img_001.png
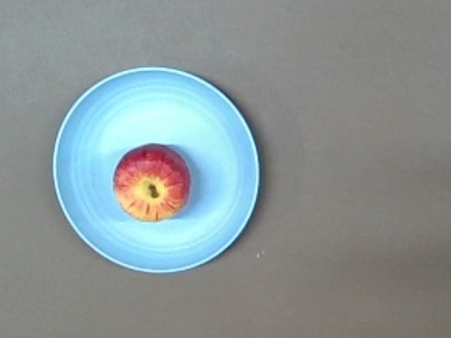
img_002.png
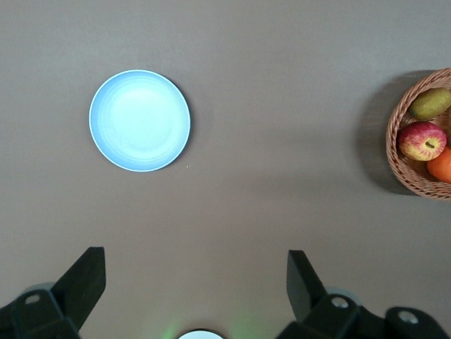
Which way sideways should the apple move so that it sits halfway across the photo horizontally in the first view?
Right.
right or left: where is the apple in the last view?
Right.
